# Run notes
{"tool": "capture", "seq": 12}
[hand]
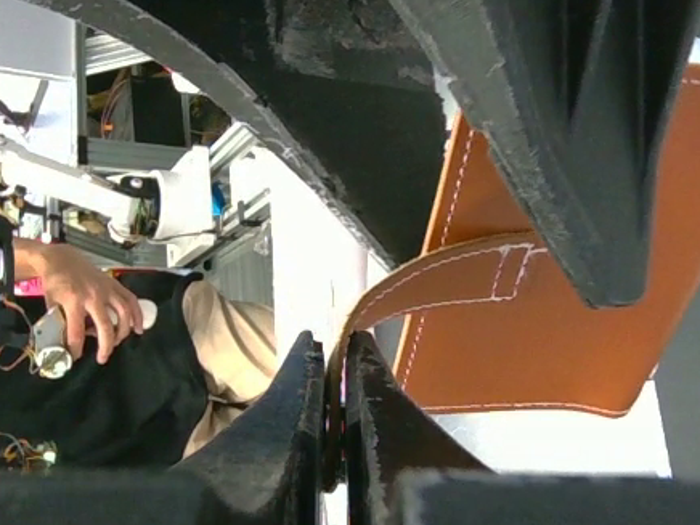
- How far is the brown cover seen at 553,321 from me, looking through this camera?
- Approximately 17.5 centimetres.
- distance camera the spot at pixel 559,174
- Approximately 11.3 centimetres.
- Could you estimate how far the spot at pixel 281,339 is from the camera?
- Approximately 72.6 centimetres.
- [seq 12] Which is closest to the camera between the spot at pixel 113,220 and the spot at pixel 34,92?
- The spot at pixel 113,220.
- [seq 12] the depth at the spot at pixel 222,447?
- Approximately 8.3 centimetres.
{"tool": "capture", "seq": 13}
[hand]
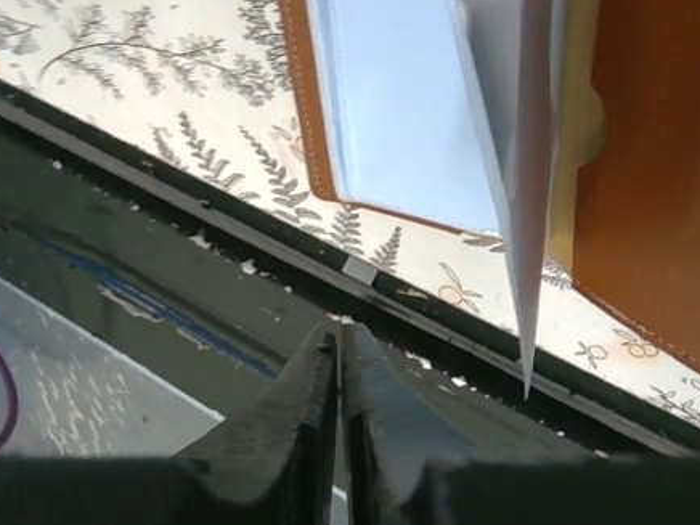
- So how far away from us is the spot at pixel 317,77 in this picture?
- Approximately 21.4 centimetres.
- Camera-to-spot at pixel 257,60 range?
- Approximately 23.1 centimetres.
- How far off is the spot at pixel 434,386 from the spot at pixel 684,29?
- Approximately 17.4 centimetres.
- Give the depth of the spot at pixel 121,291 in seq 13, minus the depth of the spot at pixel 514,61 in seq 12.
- 25.9 centimetres.
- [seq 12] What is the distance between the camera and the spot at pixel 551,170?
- Approximately 11.2 centimetres.
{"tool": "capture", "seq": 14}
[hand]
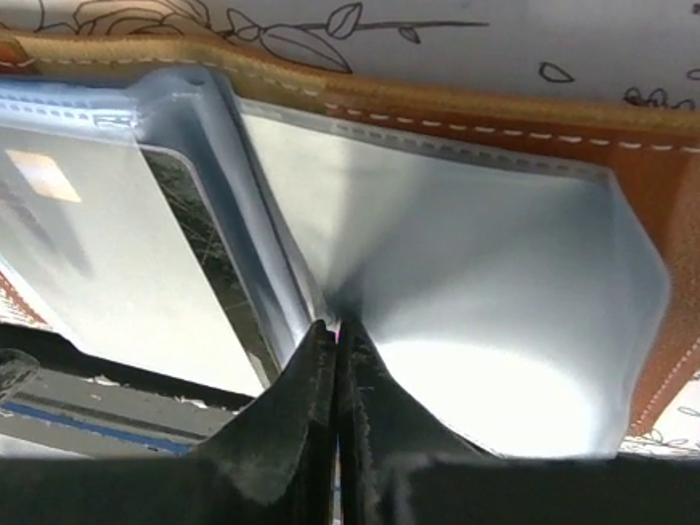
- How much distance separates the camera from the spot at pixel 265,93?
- Approximately 9.1 centimetres.
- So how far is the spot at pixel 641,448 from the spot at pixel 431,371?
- Approximately 6.6 centimetres.
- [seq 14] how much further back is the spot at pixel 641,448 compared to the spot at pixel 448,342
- Approximately 3.9 centimetres.
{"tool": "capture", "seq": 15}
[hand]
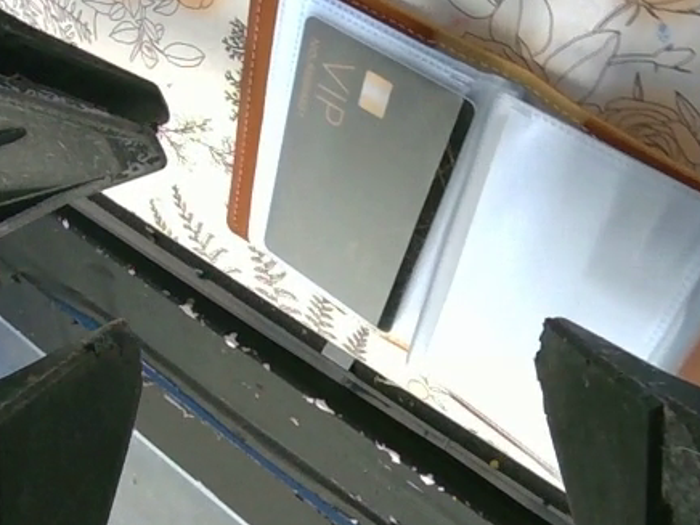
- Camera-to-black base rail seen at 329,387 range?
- Approximately 27.8 centimetres.
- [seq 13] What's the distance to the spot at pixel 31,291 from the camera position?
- Approximately 41.8 centimetres.
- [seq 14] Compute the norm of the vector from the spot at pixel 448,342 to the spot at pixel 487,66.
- Approximately 6.2 centimetres.
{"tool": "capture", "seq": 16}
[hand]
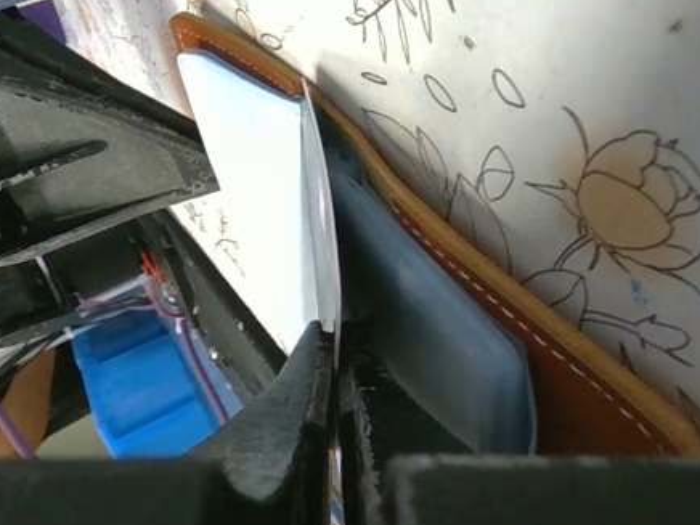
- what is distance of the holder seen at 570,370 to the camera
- Approximately 9.7 centimetres.
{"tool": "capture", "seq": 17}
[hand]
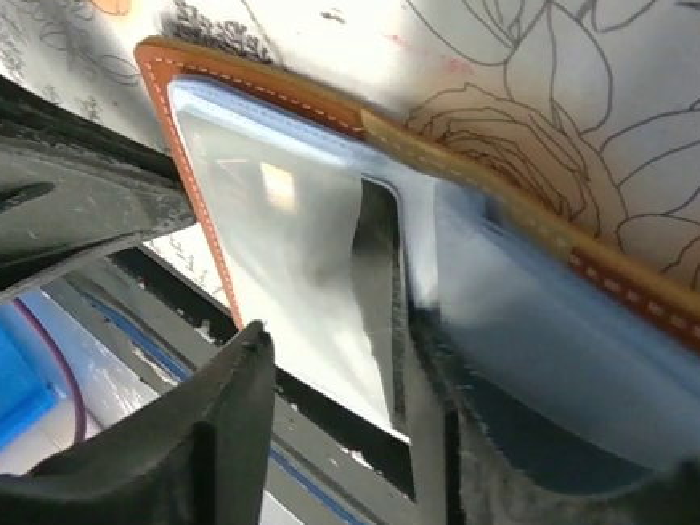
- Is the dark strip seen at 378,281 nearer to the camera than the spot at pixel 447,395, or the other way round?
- The spot at pixel 447,395.
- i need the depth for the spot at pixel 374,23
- Approximately 10.5 centimetres.
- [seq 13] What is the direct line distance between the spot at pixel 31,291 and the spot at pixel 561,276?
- Approximately 32.8 centimetres.
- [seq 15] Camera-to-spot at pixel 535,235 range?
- Approximately 17.0 centimetres.
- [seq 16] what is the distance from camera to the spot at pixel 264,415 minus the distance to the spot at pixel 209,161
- Approximately -10.9 centimetres.
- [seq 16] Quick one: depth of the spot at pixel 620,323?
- Approximately 8.8 centimetres.
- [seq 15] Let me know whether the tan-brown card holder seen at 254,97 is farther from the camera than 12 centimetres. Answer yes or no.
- Yes.
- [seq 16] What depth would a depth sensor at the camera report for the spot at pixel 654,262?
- Approximately 7.8 centimetres.
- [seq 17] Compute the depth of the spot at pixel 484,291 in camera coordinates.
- Approximately 11.5 centimetres.
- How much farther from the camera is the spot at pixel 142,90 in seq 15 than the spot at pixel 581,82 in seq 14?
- 11.4 centimetres.
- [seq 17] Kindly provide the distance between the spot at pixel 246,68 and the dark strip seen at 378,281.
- Approximately 4.8 centimetres.
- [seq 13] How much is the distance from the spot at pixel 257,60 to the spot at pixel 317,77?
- Approximately 2.9 centimetres.
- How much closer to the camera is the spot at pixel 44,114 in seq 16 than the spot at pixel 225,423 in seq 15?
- 13.6 centimetres.
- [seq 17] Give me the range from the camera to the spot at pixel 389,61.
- Approximately 10.8 centimetres.
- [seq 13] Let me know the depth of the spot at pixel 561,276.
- Approximately 21.9 centimetres.
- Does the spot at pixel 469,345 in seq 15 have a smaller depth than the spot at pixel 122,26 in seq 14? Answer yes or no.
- No.
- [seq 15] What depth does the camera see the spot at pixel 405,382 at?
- Approximately 24.2 centimetres.
